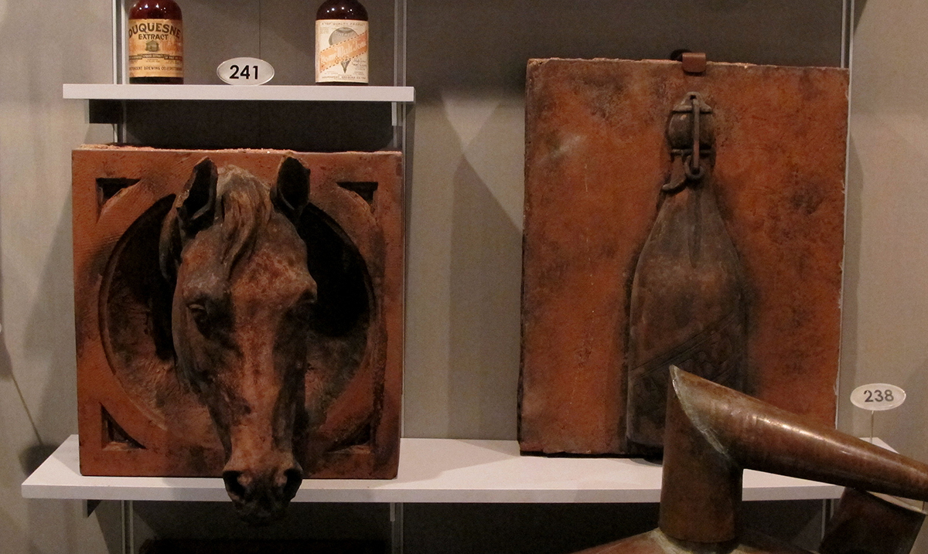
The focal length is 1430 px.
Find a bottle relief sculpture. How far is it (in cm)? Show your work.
Pixel: (685, 284)
Endpoints: (657, 451), (701, 98)
Span in pixels = sqrt((701 - 657)**2 + (451 - 98)**2) = 356 px
Physical span ~ 42.6 cm
Distance = focal length * physical span / span in pixels = 1430 * 42.6 / 356 = 171.1 cm
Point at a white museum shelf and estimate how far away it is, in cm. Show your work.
Pixel: (425, 480)
Endpoints: (22, 487), (880, 441)
Span in pixels = sqrt((880 - 22)**2 + (487 - 441)**2) = 859 px
Physical span ~ 101.4 cm
Distance = focal length * physical span / span in pixels = 1430 * 101.4 / 859 = 168.8 cm
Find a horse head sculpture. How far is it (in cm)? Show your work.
Pixel: (246, 321)
Endpoints: (229, 166), (265, 521)
Span in pixels = sqrt((265 - 229)**2 + (521 - 166)**2) = 357 px
Physical span ~ 37.3 cm
Distance = focal length * physical span / span in pixels = 1430 * 37.3 / 357 = 149.4 cm
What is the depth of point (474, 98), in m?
1.834
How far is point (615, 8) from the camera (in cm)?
182.4
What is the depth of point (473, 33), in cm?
182.5
